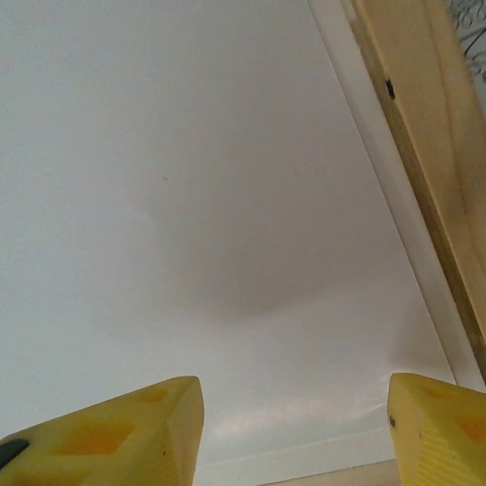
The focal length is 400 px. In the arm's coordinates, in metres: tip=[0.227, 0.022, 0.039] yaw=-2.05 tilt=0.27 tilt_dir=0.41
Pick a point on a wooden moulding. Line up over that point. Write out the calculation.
Wooden moulding: pixel (407, 39)
Spot straight below the gripper: (314, 333)
Error right in the picture ≈ 0.022 m
Error up in the picture ≈ 0.079 m
Picture right, in the arm's axes = (cos(yaw), sin(yaw)) = (cos(-2.05), sin(-2.05)) = (-0.461, -0.887)
Picture up, in the arm's axes = (-sin(yaw), cos(yaw)) = (0.887, -0.461)
Move = error right * picture right + error up * picture up = 0.022 * (-0.461, -0.887) + 0.079 * (0.887, -0.461) = (0.060, -0.056) m
New position = tip + move = (0.227, 0.022) + (0.060, -0.056) = (0.287, -0.034) m
Length of the move = sqrt(0.060^2 + (-0.056)^2) = 0.082 m
Lined up to begin with (within 0.02 m)? 0.082 >= 0.02, so no
